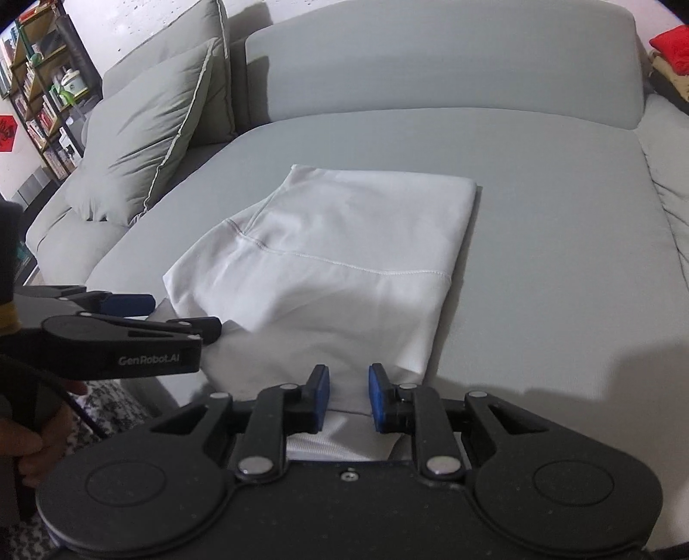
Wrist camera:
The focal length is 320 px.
Operator: Is it the point at (327,75) or the point at (510,367) that's farther from the camera?
A. the point at (510,367)
B. the point at (327,75)
Robot: B
Operator: Guess how far the point at (144,234) is from the lens.
A. 107 mm
B. 229 mm
C. 489 mm
Robot: C
Operator: distance from camera to the grey cushion at (142,142)?
A. 816 mm
B. 376 mm
C. 255 mm
D. 554 mm
Robot: D
